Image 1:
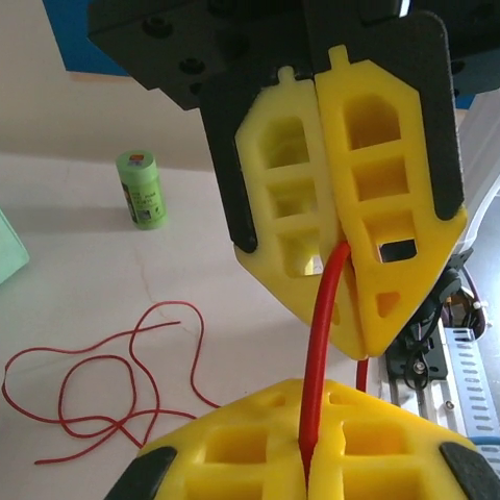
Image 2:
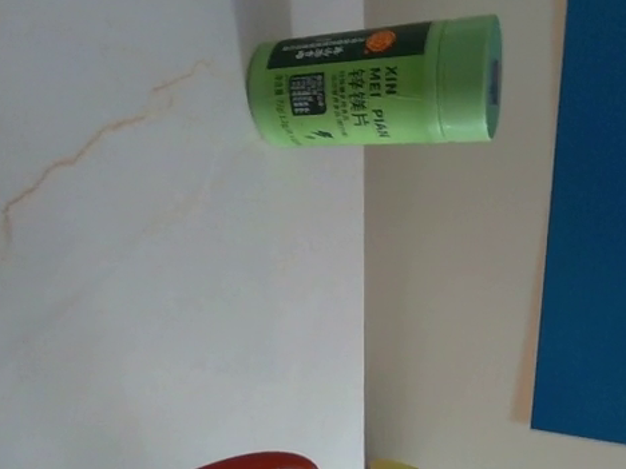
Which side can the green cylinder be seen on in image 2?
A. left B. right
B
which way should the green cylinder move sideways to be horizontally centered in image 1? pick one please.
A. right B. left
A
